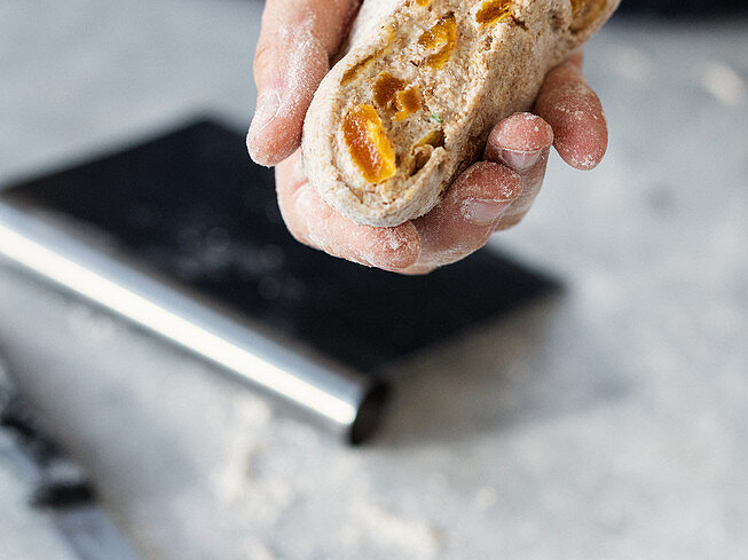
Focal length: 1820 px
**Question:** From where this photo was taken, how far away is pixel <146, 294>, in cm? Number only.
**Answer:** 57.0

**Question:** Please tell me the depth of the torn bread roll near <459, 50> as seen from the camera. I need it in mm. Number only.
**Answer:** 435

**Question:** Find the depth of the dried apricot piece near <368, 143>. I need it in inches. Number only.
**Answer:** 16.4

